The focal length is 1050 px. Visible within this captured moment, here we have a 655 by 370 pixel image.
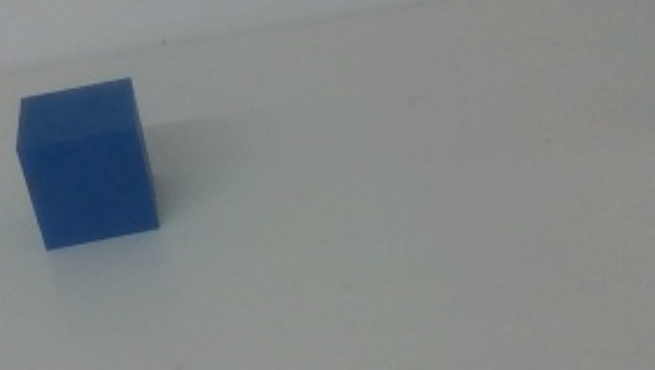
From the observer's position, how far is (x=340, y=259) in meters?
0.412

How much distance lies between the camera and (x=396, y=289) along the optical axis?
1.282 feet

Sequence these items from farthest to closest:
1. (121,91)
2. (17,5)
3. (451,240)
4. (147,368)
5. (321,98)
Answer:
(17,5) > (321,98) > (121,91) > (451,240) > (147,368)

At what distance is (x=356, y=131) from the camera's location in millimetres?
506

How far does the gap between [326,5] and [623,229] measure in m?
0.271

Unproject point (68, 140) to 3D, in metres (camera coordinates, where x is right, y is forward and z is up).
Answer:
(-0.103, 0.412, 0.018)

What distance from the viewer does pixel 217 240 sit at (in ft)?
1.426

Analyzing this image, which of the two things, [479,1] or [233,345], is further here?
[479,1]

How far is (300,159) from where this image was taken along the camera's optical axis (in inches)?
19.16

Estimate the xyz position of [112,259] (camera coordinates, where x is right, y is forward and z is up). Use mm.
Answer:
(-89, 431, -31)

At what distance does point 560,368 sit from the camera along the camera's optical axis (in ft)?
1.125

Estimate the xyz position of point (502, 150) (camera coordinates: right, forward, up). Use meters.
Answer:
(0.076, 0.472, 0.015)

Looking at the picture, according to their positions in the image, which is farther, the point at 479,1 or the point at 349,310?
the point at 479,1

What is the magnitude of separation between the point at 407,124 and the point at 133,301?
0.553 ft

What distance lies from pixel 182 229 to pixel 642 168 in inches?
7.46

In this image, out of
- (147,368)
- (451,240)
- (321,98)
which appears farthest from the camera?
(321,98)

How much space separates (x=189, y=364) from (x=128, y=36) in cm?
30.4

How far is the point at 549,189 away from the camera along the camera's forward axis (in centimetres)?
43.9

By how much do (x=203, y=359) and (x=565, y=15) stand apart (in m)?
0.322

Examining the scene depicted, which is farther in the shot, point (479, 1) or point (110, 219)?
point (479, 1)

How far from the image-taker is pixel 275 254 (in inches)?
16.56

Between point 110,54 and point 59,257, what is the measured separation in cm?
21.7

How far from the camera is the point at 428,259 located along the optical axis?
15.95 inches
